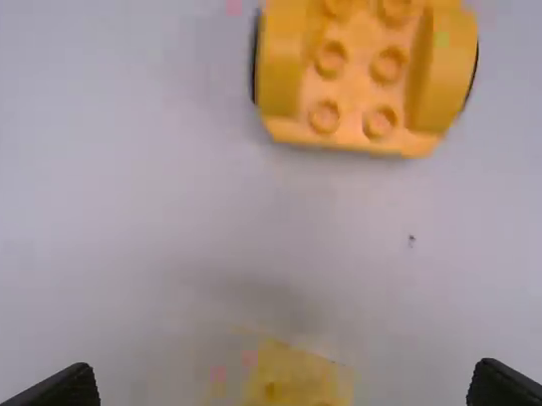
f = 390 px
Find the gripper displacement, left-right and up-down in the camera view, that aligns it with the studded yellow block located at column 364, row 75. right by 0.9 in, up by 2.6 in
distance camera the studded yellow block located at column 364, row 75 about 4.2 in
